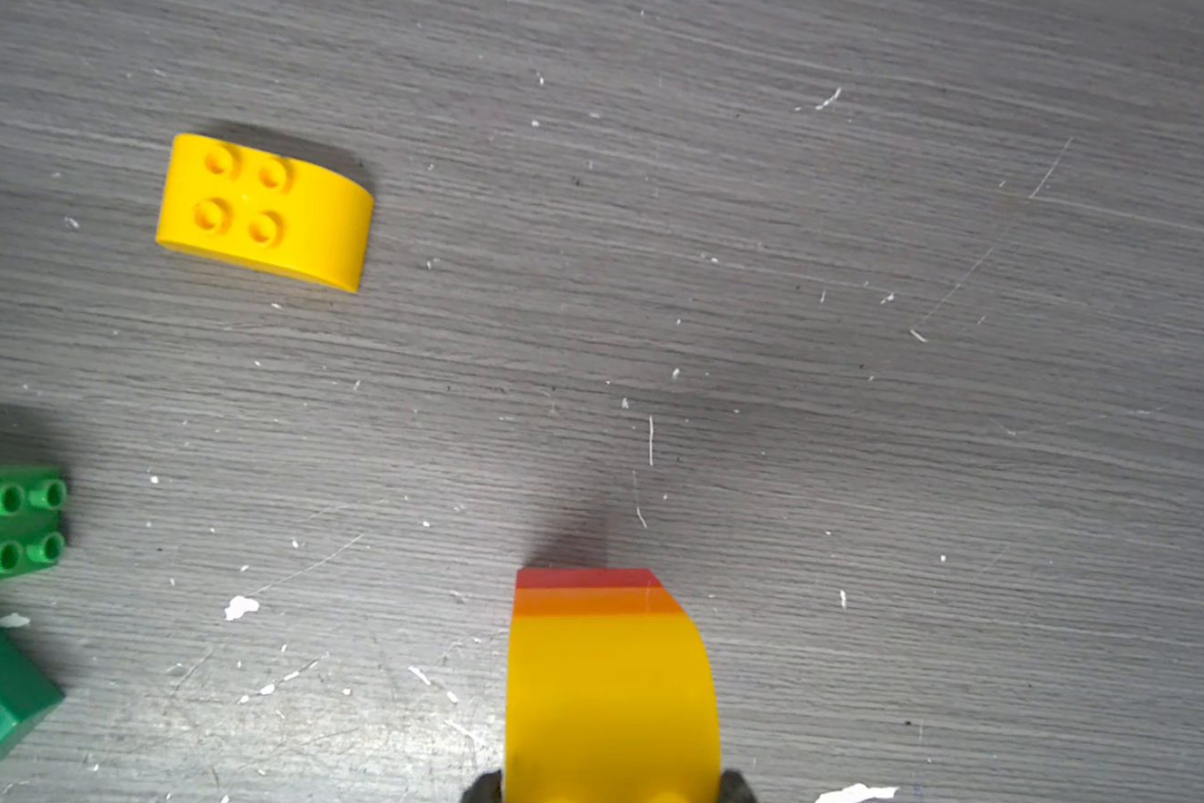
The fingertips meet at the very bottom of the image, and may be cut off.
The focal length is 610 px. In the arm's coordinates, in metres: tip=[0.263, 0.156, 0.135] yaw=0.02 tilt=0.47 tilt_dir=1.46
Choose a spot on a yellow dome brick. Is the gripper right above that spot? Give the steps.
Yellow dome brick: pixel (612, 687)
Spot straight below the gripper: (622, 802)
Error right in the picture ≈ -0.002 m
Error up in the picture ≈ 0.017 m
Picture right, in the arm's axes = (cos(yaw), sin(yaw)) = (cos(0.02), sin(0.02)) = (1.000, 0.020)
Picture up, in the arm's axes = (-sin(yaw), cos(yaw)) = (-0.020, 1.000)
Move = error right · picture right + error up · picture up = -0.002 · (1.000, 0.020) + 0.017 · (-0.020, 1.000) = (-0.002, 0.017) m
Goal = tip + move = (0.263, 0.156) + (-0.002, 0.017) = (0.261, 0.173) m
Distance to move = √((-0.002)² + 0.017²) = 0.017 m
Lined up (within 0.02 m)? 0.017 < 0.02, so yes
